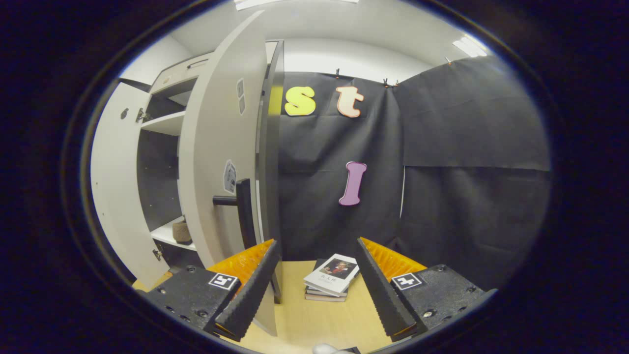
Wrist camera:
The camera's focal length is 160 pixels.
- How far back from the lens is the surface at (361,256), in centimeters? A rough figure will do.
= 12
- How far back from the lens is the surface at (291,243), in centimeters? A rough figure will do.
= 88
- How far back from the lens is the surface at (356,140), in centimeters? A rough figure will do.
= 89
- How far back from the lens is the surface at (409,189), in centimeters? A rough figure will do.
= 84
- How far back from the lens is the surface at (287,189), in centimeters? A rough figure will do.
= 87
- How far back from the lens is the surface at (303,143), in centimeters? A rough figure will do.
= 89
